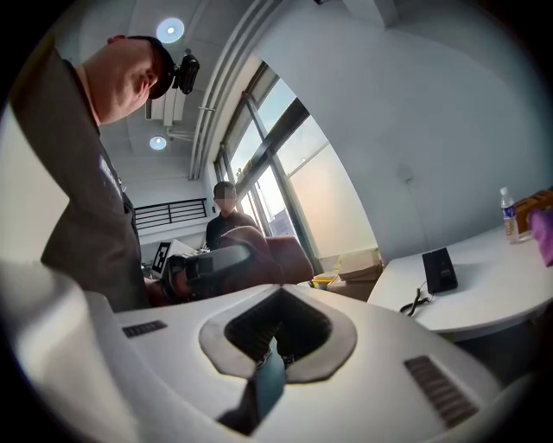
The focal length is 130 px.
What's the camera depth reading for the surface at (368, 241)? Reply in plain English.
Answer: Looks like 3.8 feet.
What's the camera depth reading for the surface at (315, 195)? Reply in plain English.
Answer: Looks like 5.1 feet.
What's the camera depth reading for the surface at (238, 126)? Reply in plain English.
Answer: Looks like 9.1 feet.
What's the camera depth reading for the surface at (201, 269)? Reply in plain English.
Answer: Looks like 0.5 feet.
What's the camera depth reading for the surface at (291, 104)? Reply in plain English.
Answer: Looks like 4.5 feet.
